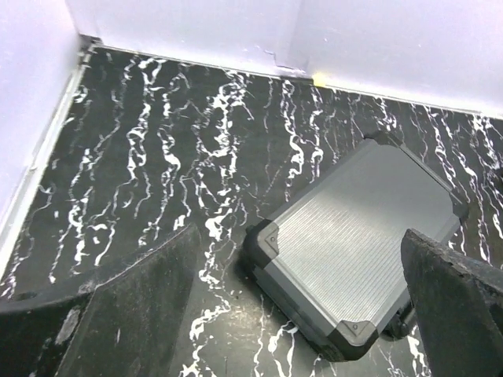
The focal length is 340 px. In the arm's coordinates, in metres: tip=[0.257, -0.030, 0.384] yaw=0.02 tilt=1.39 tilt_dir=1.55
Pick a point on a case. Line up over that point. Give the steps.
Case: pixel (322, 249)
Spot straight below the gripper: (228, 332)
Offset right in the image: about 0.105 m
Offset up in the image: about 0.096 m
Image right, in the arm's axes = (cos(yaw), sin(yaw)) = (cos(0.02), sin(0.02)) = (1.000, 0.020)
Image up, in the arm's axes = (-sin(yaw), cos(yaw)) = (-0.020, 1.000)
Move = offset right * image right + offset up * image up = 0.105 * (1.000, 0.020) + 0.096 * (-0.020, 1.000) = (0.103, 0.098) m
Goal = tip + move = (0.257, -0.030) + (0.103, 0.098) = (0.360, 0.068) m
Distance to move = sqrt(0.103^2 + 0.098^2) = 0.142 m
Lined up before the move (within 0.02 m)? 0.142 >= 0.02, so no
